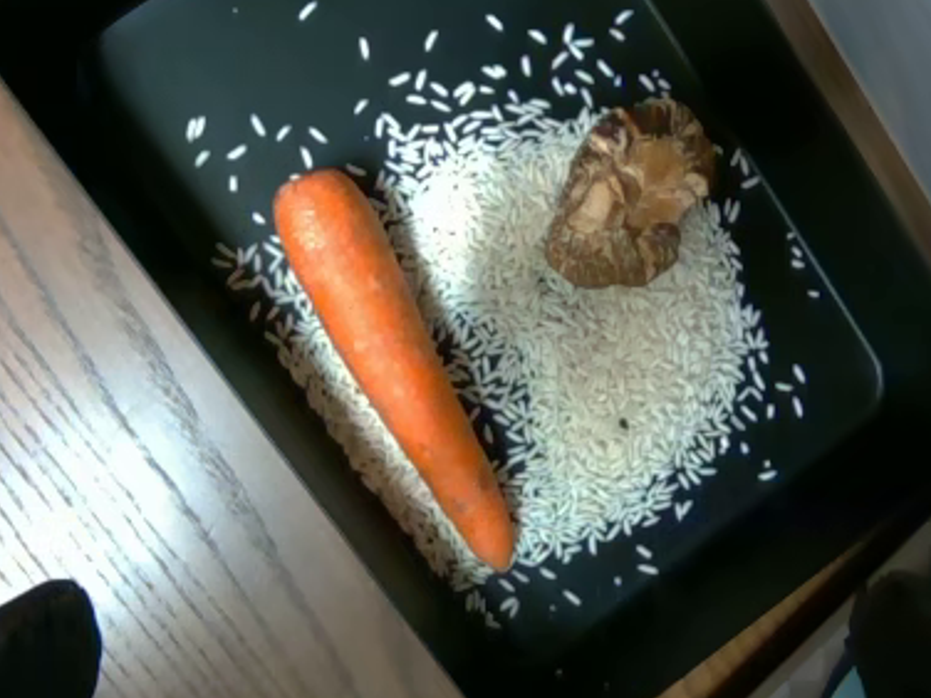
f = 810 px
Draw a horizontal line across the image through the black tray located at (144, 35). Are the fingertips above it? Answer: No
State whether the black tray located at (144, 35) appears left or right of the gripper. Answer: Left
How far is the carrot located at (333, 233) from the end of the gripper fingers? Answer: Approximately 150 millimetres
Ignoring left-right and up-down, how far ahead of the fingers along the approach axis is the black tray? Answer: Approximately 189 millimetres
